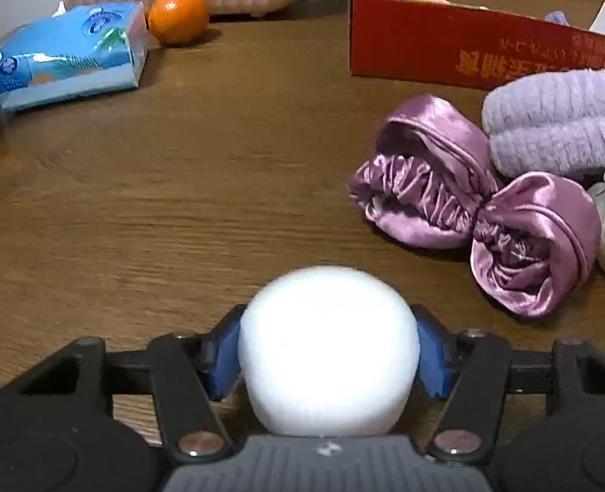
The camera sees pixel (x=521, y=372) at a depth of 9.3 centimetres.
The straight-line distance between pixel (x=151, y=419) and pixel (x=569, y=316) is 18.1 centimetres.
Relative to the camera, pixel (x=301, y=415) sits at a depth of 11.1 centimetres.
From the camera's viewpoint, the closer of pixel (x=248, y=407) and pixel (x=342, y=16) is pixel (x=248, y=407).
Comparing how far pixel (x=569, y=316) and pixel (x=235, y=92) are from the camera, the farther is pixel (x=235, y=92).
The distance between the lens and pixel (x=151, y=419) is 14.7 centimetres.
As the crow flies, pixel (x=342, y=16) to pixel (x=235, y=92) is 23.5 centimetres.
